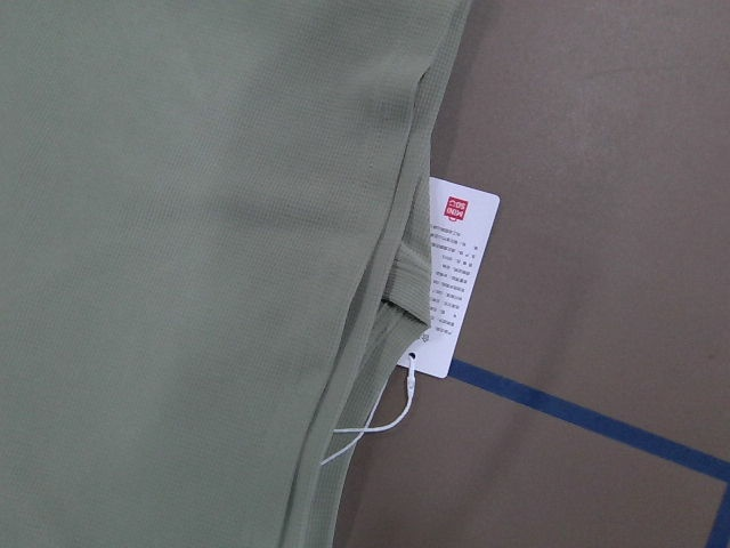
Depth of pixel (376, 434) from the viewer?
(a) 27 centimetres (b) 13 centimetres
a
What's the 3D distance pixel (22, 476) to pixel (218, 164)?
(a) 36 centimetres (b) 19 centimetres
b
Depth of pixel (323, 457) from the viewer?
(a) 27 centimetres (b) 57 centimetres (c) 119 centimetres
a
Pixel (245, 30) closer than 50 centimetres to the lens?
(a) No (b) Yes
b
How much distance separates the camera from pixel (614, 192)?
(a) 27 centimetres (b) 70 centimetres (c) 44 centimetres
a
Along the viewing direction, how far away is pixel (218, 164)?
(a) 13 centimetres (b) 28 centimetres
b
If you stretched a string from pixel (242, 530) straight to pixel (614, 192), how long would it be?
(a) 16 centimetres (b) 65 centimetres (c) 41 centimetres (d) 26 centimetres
d
